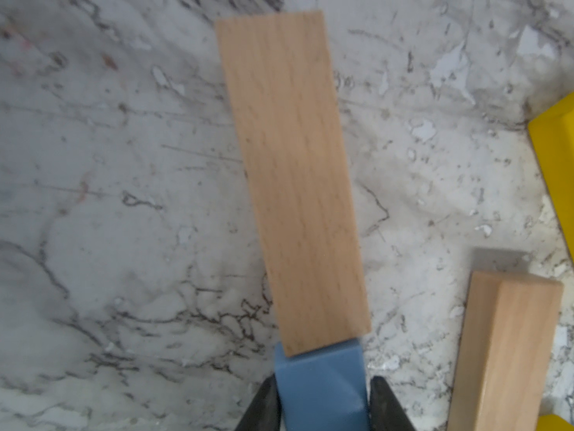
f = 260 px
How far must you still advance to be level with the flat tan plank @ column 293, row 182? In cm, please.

The flat tan plank @ column 293, row 182 is 1.2 cm ahead.

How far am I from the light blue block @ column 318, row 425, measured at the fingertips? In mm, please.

The fingertips are 13 mm from the light blue block @ column 318, row 425.

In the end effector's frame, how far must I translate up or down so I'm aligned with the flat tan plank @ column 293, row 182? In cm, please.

The up/down offset of the flat tan plank @ column 293, row 182 from the tool axis, in the gripper frame, is 6.7 cm up.

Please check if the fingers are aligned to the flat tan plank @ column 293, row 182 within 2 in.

No.

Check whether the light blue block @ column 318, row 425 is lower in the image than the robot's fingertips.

Yes.

